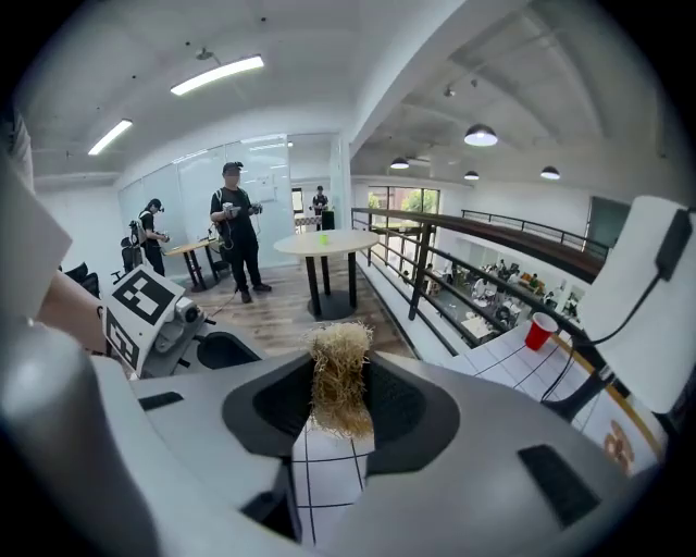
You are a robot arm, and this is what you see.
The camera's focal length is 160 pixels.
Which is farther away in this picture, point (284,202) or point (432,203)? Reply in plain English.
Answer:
My answer is point (432,203).
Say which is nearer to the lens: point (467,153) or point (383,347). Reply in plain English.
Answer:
Going with point (383,347).
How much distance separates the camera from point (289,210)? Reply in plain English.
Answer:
Depth: 280 cm.
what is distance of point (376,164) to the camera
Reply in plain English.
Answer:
About 480 cm.
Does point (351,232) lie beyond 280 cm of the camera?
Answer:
no
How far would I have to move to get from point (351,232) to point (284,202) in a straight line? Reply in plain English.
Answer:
It's about 170 cm.
